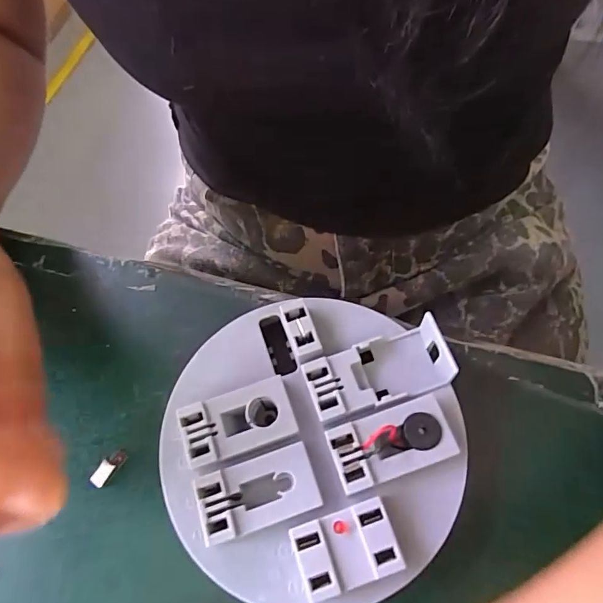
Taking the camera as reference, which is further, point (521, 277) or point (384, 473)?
point (521, 277)

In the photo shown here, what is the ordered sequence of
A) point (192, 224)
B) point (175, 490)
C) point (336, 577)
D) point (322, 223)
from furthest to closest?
point (192, 224)
point (322, 223)
point (175, 490)
point (336, 577)

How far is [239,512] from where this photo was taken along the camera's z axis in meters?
0.137

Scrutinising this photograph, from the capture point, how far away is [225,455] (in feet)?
0.474

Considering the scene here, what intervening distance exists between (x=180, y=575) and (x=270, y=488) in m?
0.047

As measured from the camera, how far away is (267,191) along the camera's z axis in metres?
0.316

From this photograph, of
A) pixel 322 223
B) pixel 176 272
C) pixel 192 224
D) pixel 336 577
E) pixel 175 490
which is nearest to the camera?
pixel 336 577

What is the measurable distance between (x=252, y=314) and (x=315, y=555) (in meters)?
0.086

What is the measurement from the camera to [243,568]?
0.136 metres

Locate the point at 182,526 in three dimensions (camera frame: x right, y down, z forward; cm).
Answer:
(-3.9, 7.4, 14.4)

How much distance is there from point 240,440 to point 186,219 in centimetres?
31.2

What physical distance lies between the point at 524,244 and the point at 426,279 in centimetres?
8.0

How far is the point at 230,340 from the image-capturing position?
0.559 feet

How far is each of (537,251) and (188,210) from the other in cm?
29.9

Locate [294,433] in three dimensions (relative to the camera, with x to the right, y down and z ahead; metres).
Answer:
(-0.002, 0.044, 0.146)

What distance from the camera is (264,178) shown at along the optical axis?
31.1 cm

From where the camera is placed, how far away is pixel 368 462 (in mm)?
138

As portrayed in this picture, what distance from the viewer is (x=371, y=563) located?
0.411 ft

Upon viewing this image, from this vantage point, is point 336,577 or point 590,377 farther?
point 590,377

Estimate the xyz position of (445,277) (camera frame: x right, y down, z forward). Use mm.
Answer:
(106, -17, 332)

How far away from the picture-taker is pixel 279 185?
309 millimetres

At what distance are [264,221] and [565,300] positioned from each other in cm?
24.9

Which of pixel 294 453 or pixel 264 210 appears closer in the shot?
pixel 294 453
